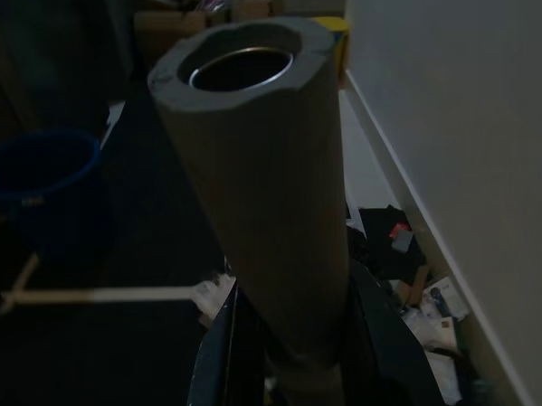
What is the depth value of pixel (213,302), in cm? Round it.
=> I'd say 81 cm.
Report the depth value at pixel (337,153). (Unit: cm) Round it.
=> The camera is 7 cm from pixel (337,153).
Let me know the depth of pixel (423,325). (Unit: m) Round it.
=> 0.72 m from the camera.
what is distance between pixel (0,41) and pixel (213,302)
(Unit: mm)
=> Approximately 789 mm.
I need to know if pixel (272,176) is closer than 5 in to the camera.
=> yes
